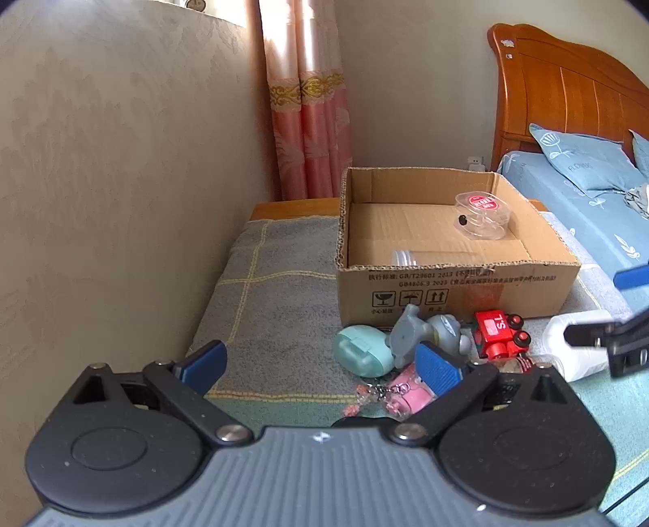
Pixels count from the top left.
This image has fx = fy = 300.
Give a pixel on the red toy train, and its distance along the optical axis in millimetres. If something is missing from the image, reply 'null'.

x=501, y=334, 233 mm

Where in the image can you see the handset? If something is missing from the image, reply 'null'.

null

